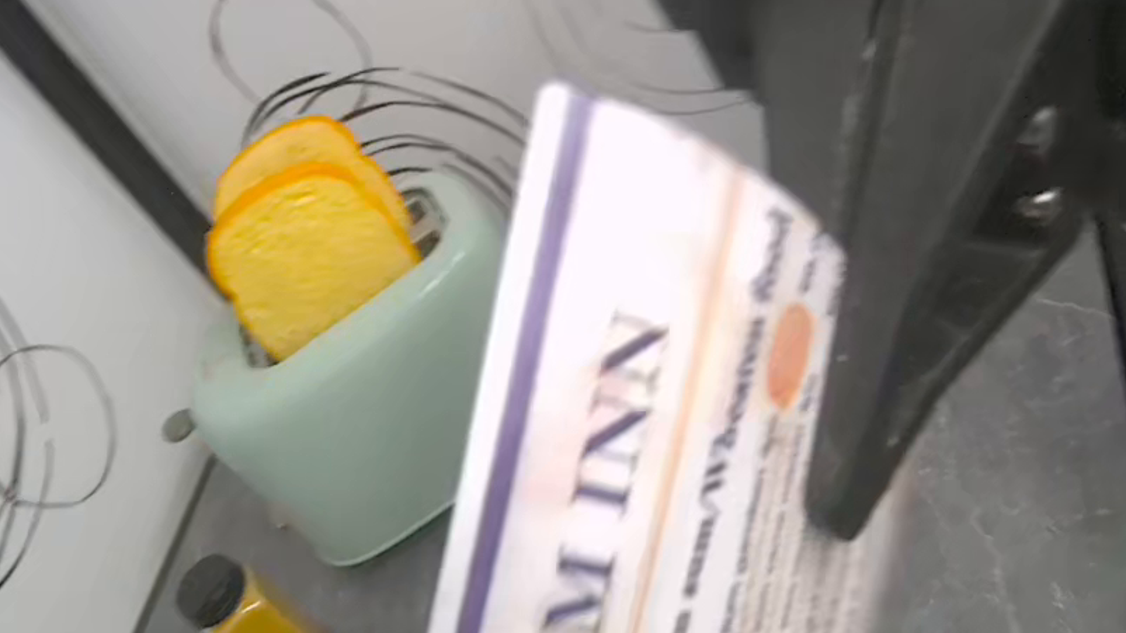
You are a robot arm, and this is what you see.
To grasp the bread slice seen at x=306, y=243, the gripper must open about 10.3 cm.
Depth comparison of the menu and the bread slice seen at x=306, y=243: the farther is the bread slice.
